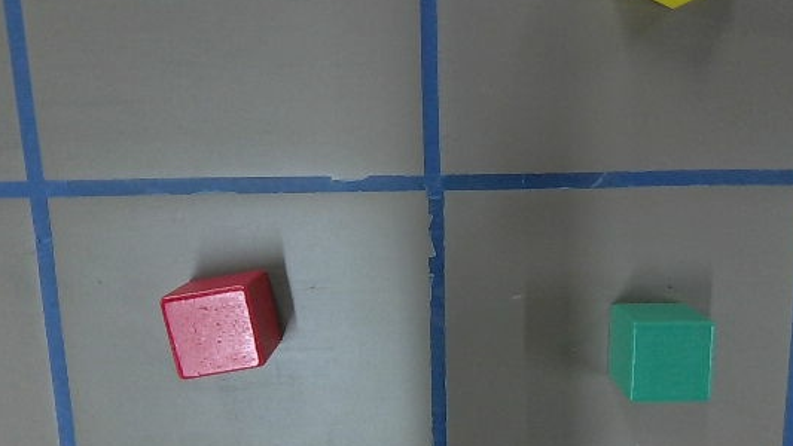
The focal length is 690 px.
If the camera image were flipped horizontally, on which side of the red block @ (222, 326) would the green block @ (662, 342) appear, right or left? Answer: left
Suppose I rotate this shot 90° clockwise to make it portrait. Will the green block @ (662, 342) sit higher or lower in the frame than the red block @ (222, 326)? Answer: lower
